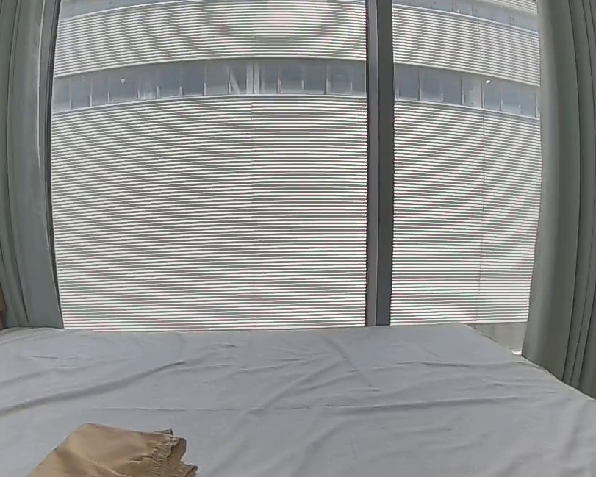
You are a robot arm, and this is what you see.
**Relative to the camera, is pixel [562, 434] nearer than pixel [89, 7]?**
Yes.

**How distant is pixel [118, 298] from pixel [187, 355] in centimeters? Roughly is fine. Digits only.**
56

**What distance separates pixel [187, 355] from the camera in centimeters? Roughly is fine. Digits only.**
113

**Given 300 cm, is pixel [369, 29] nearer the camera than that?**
Yes.

